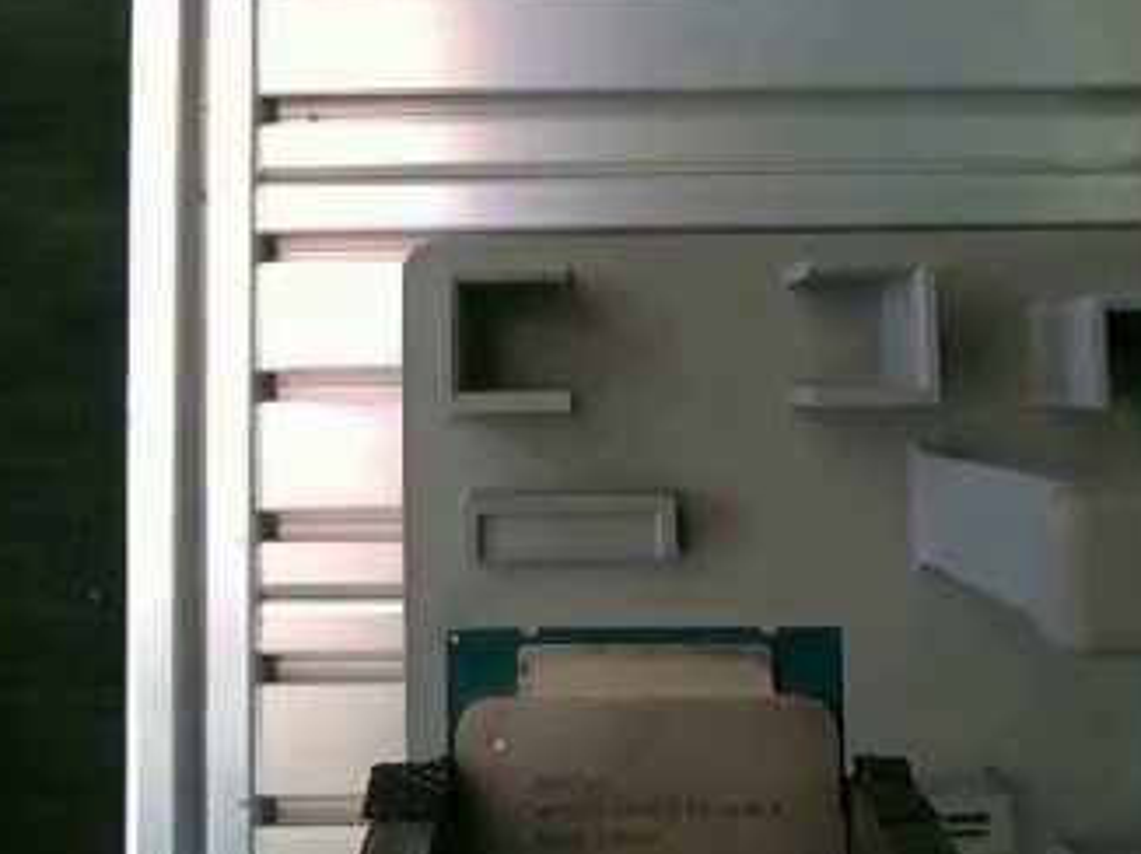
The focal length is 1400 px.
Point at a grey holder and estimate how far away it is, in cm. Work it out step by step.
Pixel: (1111, 568)
Edges: (1046, 639), (1070, 483)
Size in the image = sqrt((1070 - 1046)^2 + (639 - 483)^2) = 158 px
Actual size ≈ 2.9 cm
Depth = focal length * actual size / size in the image = 1400 * 2.9 / 158 = 25.7 cm
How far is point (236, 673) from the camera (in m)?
0.39
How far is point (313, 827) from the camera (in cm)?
38.9
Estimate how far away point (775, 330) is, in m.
0.39
